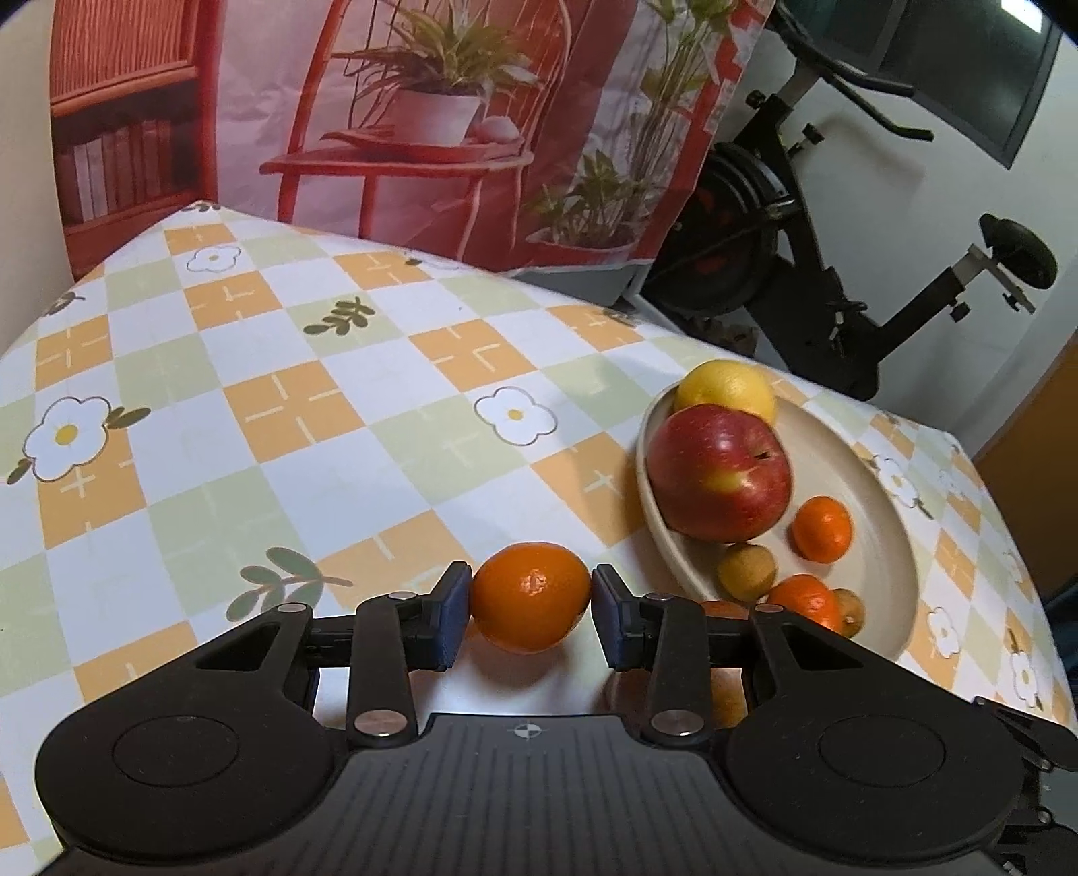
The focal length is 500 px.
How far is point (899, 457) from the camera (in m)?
0.364
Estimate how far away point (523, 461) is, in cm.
23.8
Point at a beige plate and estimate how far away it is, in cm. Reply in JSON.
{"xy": [877, 567], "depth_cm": 24.6}
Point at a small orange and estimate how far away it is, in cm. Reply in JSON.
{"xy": [533, 591], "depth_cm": 13.9}
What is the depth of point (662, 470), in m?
0.205
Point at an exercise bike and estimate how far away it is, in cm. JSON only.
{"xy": [720, 263], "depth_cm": 115.2}
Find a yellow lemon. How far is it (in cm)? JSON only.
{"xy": [732, 385], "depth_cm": 23.8}
